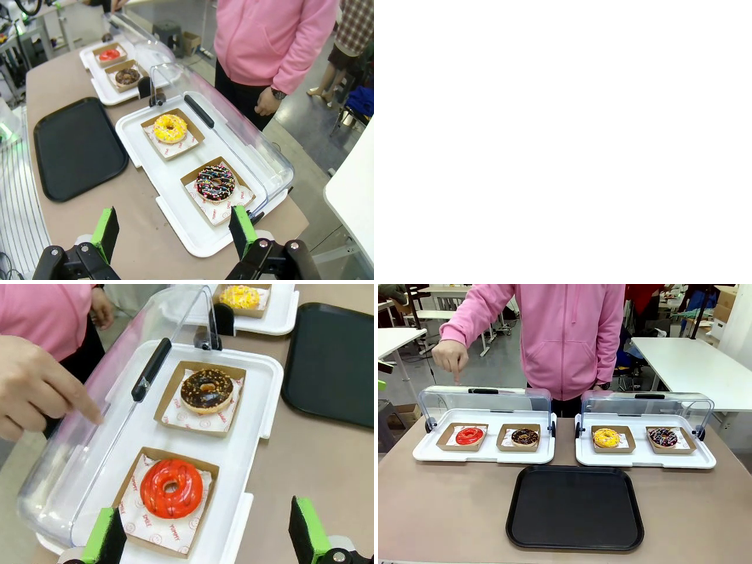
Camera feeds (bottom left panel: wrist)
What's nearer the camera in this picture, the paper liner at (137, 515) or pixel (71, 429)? pixel (71, 429)
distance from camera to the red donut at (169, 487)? 45.8 centimeters
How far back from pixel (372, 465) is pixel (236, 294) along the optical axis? 24.7 centimeters
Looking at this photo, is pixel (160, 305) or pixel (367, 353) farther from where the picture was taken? pixel (367, 353)
